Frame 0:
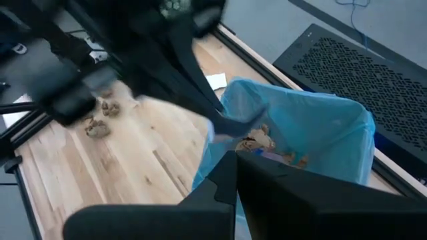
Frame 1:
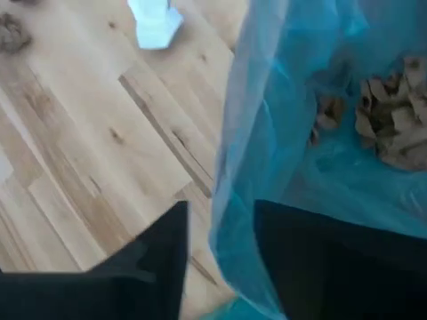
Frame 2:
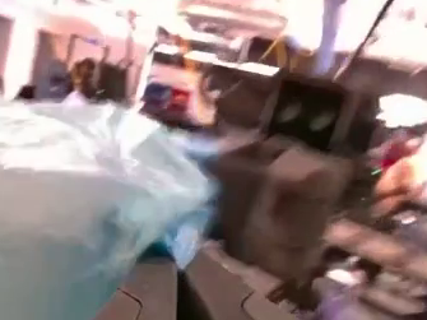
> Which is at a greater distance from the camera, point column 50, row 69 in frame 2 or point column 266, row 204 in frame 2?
point column 50, row 69 in frame 2
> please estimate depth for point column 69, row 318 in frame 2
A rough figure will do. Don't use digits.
ten centimetres
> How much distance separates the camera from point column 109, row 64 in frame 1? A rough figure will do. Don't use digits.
thirty-seven centimetres
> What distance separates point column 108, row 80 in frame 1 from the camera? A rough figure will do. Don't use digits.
thirty-eight centimetres
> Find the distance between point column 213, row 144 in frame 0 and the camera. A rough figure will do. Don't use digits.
thirty-one centimetres
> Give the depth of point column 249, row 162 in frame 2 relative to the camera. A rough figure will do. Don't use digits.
eighteen centimetres
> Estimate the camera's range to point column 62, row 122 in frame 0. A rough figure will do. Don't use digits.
sixteen centimetres
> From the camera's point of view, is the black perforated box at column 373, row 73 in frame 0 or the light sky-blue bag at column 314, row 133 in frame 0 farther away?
the black perforated box
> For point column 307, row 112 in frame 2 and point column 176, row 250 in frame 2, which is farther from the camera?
point column 307, row 112 in frame 2
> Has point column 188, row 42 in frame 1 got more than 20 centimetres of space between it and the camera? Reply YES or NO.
YES
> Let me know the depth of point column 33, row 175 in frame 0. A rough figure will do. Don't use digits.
sixty-four centimetres
